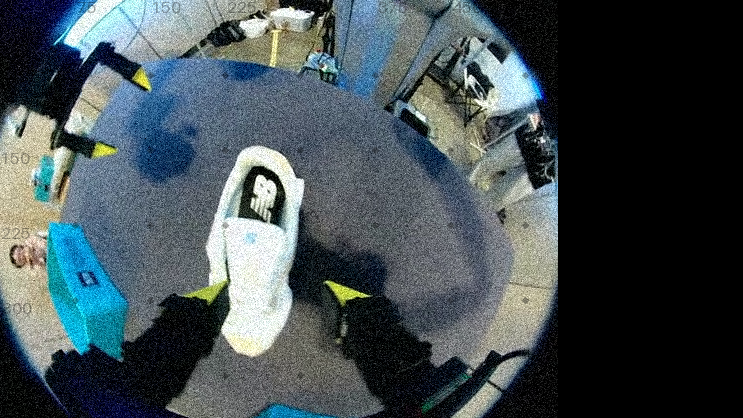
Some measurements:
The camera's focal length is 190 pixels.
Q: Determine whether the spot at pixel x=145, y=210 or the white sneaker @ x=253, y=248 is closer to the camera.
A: the white sneaker @ x=253, y=248
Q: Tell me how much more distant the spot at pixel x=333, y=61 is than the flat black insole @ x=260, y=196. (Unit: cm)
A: 48.4 centimeters
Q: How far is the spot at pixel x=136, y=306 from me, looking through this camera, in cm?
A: 28.6 centimeters
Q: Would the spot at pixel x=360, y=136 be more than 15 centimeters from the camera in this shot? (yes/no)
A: yes
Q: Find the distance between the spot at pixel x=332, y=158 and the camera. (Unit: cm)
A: 28.2 centimeters
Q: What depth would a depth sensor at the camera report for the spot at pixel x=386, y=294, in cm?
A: 24.6 centimeters
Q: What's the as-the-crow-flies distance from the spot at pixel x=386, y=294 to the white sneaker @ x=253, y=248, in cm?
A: 23.6 centimeters
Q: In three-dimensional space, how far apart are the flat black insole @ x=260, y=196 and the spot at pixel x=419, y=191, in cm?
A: 27.8 centimeters
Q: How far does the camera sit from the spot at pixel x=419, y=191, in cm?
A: 25.9 centimeters
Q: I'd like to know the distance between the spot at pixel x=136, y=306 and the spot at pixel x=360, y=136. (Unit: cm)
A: 58.1 centimeters
